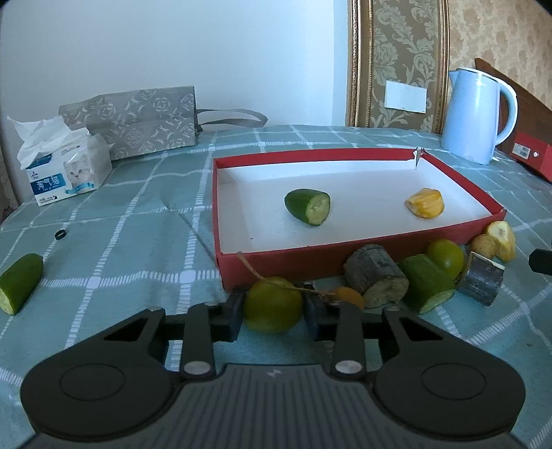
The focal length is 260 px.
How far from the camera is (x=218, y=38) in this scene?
57.5cm

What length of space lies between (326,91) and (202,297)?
2.491 ft

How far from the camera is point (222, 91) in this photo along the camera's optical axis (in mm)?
667

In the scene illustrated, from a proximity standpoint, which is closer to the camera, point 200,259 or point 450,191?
point 200,259

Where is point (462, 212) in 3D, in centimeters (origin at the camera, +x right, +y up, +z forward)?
(23.9, 2.2, 26.3)

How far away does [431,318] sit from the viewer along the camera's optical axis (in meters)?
0.15

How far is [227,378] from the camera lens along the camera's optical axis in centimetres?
5.6

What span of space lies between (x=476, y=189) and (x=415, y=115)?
602 mm

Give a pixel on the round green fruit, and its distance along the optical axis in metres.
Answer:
(273, 304), 0.129 metres

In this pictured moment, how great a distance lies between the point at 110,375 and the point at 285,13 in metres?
0.85

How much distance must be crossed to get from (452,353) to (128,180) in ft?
1.36

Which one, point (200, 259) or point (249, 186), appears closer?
point (200, 259)

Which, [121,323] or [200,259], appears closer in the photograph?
[121,323]

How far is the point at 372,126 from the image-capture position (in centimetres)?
71.6

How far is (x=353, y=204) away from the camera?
0.27 metres

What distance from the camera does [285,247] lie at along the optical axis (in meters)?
0.21

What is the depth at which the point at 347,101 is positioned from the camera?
0.66 metres

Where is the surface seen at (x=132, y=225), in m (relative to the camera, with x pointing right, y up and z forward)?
(-0.151, 0.005, 0.245)

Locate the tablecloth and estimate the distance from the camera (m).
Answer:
(138,242), 0.221 m
